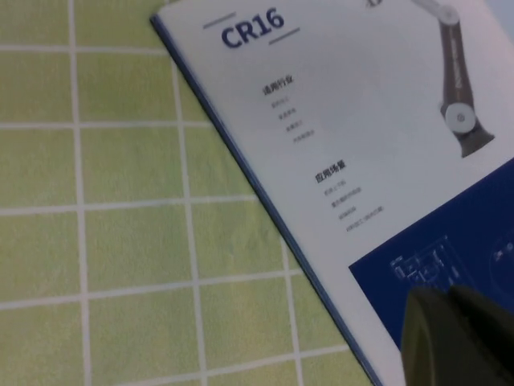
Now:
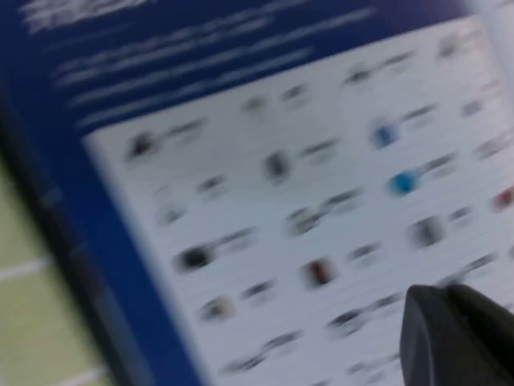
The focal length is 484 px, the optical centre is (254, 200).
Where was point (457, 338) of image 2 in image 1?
on the gripper
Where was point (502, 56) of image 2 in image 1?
out of view
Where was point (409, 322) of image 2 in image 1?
on the gripper
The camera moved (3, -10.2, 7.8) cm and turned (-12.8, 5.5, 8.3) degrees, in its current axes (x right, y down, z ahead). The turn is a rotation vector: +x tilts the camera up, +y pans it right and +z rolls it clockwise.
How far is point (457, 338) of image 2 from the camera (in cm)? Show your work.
In image 1: it moves with the camera, so can't triangulate
Estimated depth ≈ 8.6 cm
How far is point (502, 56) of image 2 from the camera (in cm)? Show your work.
In image 1: out of view, so can't triangulate
Estimated depth ≈ 24.1 cm
